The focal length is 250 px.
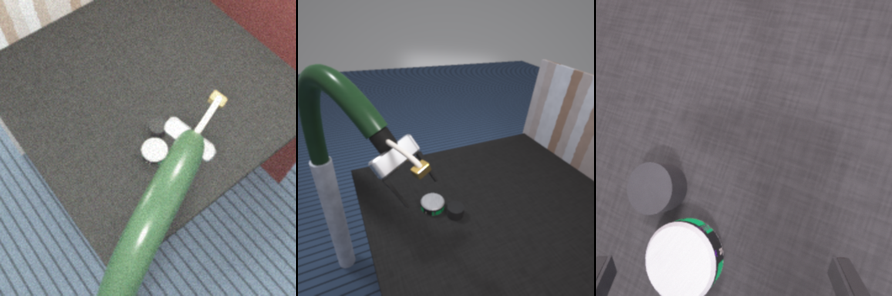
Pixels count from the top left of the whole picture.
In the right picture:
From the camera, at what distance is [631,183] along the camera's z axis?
0.279 meters

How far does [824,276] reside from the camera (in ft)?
0.853

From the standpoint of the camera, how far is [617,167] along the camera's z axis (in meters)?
0.331

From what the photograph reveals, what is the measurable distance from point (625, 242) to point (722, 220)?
0.138 m

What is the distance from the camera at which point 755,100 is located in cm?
29.7

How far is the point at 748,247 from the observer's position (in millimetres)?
280

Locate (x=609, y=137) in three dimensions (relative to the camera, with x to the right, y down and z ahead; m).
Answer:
(-0.193, -0.015, 0.339)

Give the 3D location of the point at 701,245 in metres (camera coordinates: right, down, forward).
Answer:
(-0.045, 0.103, 0.256)

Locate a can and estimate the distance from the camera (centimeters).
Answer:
[684, 258], 25.9 centimeters

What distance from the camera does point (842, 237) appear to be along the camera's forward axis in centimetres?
26.1

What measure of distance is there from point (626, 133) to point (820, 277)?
0.296 m

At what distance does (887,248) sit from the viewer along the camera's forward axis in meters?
0.251

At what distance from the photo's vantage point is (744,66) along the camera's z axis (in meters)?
0.305
